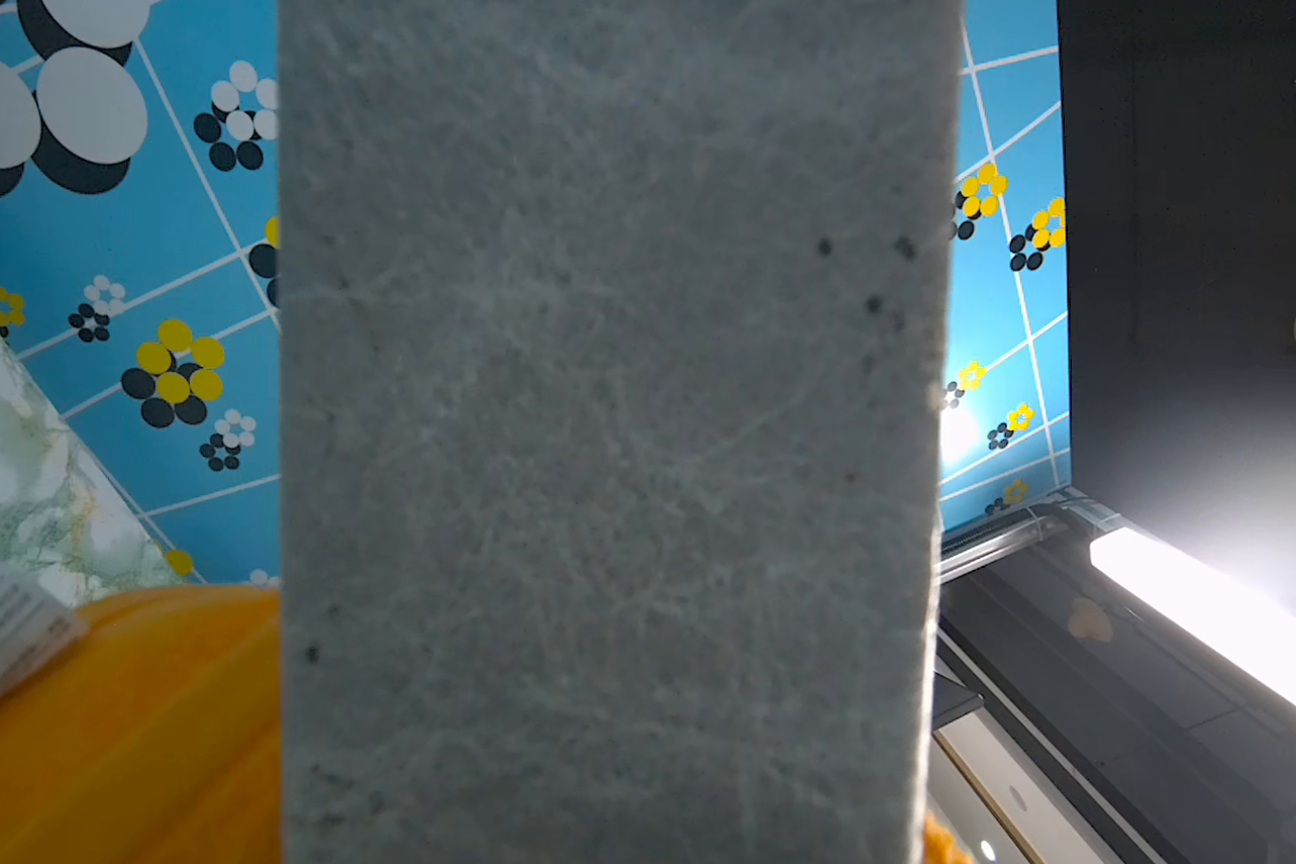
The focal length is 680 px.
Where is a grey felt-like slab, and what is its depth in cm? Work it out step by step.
Position in the image: (616, 154)
Edge pixels: (284, 518), (932, 518)
Apparent span = 932 - 284 = 648 px
Actual span ~ 6.2 cm
Distance = focal length * actual span / apparent span = 680 * 6.2 / 648 = 6.5 cm
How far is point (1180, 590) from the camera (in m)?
0.65
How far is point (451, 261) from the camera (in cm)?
6.4
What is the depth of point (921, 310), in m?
0.06
